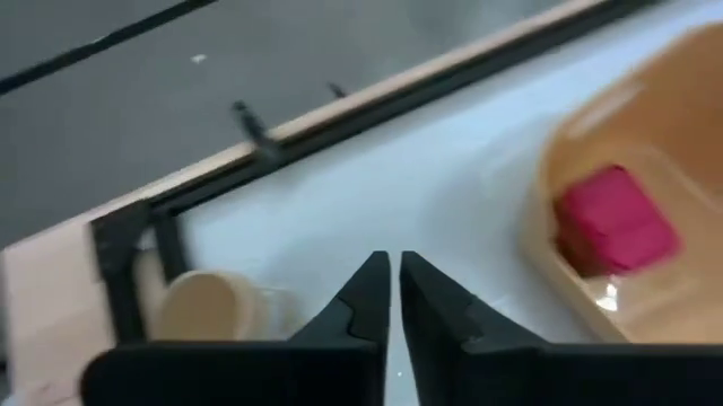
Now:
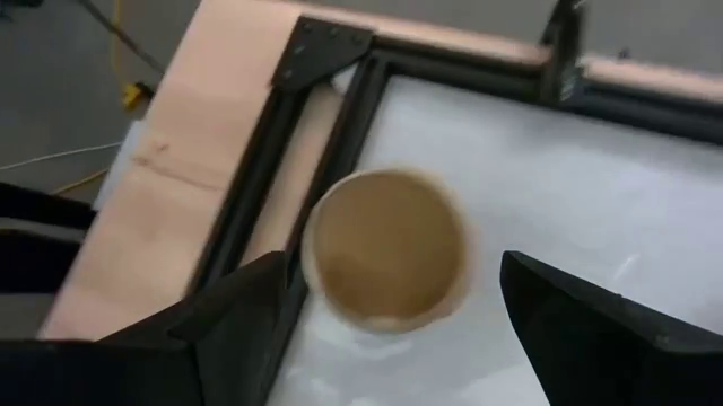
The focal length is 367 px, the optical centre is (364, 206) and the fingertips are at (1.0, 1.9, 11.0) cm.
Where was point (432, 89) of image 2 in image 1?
[209, 205]
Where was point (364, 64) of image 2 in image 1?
[156, 221]
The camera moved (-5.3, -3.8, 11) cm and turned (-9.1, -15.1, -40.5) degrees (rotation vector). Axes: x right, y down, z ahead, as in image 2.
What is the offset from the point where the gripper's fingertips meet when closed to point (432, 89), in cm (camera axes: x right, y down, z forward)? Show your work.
Match in image 1: (209, 205)
Lens distortion: small
Corrected for the turn = (209, 205) rotated by (9.1, 15.1, 40.5) degrees = (359, 87)
Parallax in x = 359 − 432 = -73 px
Pixels from centre = 359 − 364 = -5 px
Depth = (focal length × move right − pixels from centre × move ahead) ÷ parallax = (367 × (-5.3) − (-5) × 11) ÷ (-73) = (-1945.1 − (-55)) ÷ (-73) = -1890.1 ÷ (-73) = 25.9 cm
Right of the camera = (x − centre x) × depth ÷ focal length = (432 − 364) × 25.9 ÷ 367 = 4.8 cm
Down from the camera = (y − centre y) × depth ÷ focal length = (89 − 206) × 25.9 ÷ 367 = -8.3 cm
From the fingertips = (right, down, depth) − fingertips = (4.8, -8.3, 25.9) − (1.0, 1.9, 11.0) = (3.8, -10.2, 14.9) cm
Is that point where the fingertips would close? no
